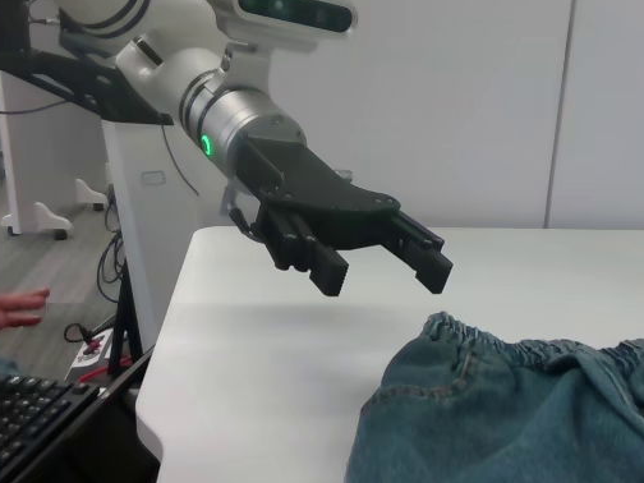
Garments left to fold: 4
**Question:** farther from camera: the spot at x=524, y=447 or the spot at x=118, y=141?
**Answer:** The spot at x=118, y=141.

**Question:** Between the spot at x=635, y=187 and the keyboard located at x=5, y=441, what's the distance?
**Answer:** ~700 millimetres.

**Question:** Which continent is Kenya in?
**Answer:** Kenya is in Africa.

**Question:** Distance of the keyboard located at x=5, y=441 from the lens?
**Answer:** ~733 millimetres.

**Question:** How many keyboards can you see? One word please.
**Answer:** One

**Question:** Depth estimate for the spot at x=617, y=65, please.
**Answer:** ~805 millimetres.

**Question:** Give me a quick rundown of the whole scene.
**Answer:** A white and silver robot arm with a black two-fingered gripper hangs over a white table with a blue denim garment on it. A black keyboard and part of someone's hand show at the left edge. Behind the table are pale panels, with some cables on the floor to the left.

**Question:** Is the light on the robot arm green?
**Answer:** Yes, the lit indicator on the arm is green.

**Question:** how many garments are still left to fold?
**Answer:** 4 garments

